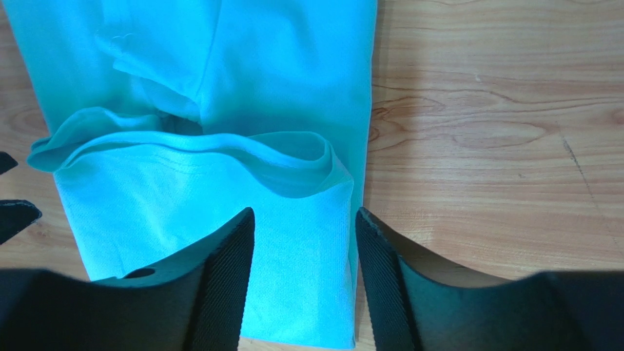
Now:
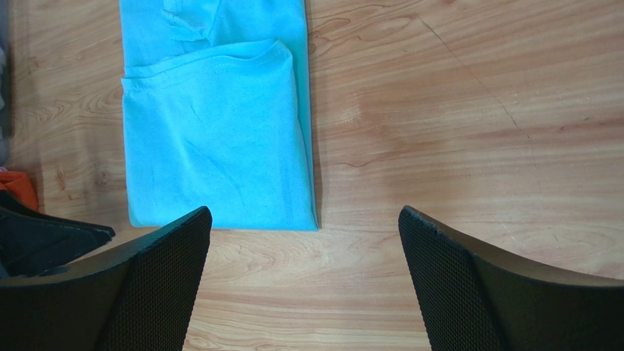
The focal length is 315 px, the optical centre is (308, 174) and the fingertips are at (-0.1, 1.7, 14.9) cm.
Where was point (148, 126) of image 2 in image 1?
[106, 200]
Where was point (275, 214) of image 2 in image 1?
[307, 337]
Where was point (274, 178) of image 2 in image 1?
[309, 304]
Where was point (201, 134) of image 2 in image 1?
[195, 232]
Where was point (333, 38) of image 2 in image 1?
[411, 128]
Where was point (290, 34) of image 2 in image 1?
[343, 118]
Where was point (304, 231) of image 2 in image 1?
[339, 349]
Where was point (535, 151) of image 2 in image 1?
out of view
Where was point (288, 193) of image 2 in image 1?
[327, 320]
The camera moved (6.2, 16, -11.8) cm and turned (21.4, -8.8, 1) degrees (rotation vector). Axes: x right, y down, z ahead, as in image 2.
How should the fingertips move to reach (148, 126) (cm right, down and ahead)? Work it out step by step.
Match in image 1: (106, 200)
Lens distortion: small
Corrected for the turn = (106, 200) rotated by (-21.4, 8.8, -1) degrees = (154, 324)
Shift in y = 324 - 126 = 198 px
Pixels from centre = 324 - 174 = 150 px
Depth = (focal length × move down - pixels from centre × move ahead) / shift = (315 × 16 - 150 × (-11.8)) / 198 = (5040 - (-1770)) / 198 = 6810 / 198 = 34.4 cm
Right of the camera = (x - centre x) × depth / focal length = (148 - 308) × 34.4 / 315 = -17.5 cm
Down from the camera = (y - centre y) × depth / focal length = (126 - 174) × 34.4 / 315 = -5.2 cm
From the fingertips = (right, down, depth) - fingertips = (-17.5, -5.2, 34.4) - (-0.1, 1.7, 14.9) = (-17.4, -6.9, 19.5) cm
Between the fingers? no
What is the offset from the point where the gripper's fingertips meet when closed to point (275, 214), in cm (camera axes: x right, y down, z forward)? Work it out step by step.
Match in image 1: (307, 337)
Lens distortion: small
Corrected for the turn = (307, 337) rotated by (-21.4, 8.8, -1) degrees = (370, 538)
Shift in y = 538 - 214 = 324 px
Pixels from centre = 538 - 174 = 364 px
Depth = (focal length × move down - pixels from centre × move ahead) / shift = (315 × 16 - 364 × (-11.8)) / 324 = (5040 - (-4295.2)) / 324 = 9335.2 / 324 = 28.8 cm
Right of the camera = (x - centre x) × depth / focal length = (275 - 308) × 28.8 / 315 = -3.0 cm
Down from the camera = (y - centre y) × depth / focal length = (214 - 174) × 28.8 / 315 = 3.7 cm
From the fingertips = (right, down, depth) - fingertips = (-3.0, 3.7, 28.8) - (-0.1, 1.7, 14.9) = (-2.9, 2.0, 13.9) cm
Between the fingers? no
